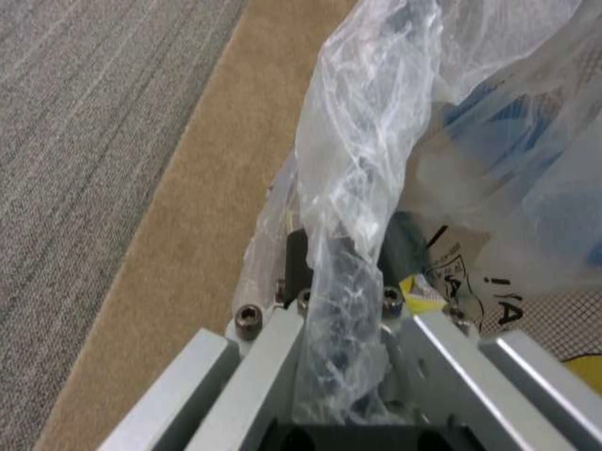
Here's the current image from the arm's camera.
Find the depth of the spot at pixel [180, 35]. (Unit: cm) Around 65.8 cm.
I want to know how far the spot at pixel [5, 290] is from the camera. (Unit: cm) It's about 40.0 cm away.
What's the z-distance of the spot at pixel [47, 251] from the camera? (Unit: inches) 17.0 in.
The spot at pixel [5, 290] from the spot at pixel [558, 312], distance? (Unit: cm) Around 59.3 cm, point to point.
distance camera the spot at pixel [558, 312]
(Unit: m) 0.193 m.
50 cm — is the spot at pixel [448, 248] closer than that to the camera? Yep
